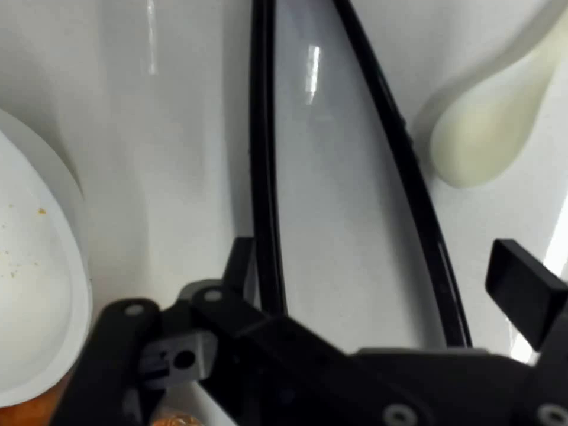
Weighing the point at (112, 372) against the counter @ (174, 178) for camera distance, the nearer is the point at (112, 372).
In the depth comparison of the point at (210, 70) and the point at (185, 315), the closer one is the point at (185, 315).
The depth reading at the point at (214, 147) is 19.1 cm.
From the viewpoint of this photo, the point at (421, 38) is 16.4 cm away.
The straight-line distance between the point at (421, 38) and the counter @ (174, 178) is 11.9 cm.
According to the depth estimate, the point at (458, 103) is 16.5 cm from the camera.
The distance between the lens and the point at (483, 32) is 16.1 cm.
